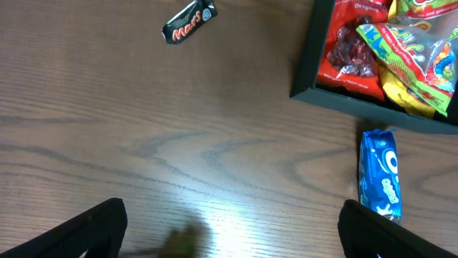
Measured sideways from the fingers, the position of the Haribo bag at pixel 348,68 is 14.9cm right.
Along the tool axis, the Haribo bag at pixel 348,68 sits beyond the tool tip by 22.4cm.
In the wrist view, the vertical jog that puts the tool tip in line with the Haribo bag at pixel 348,68 is 1.3cm up.
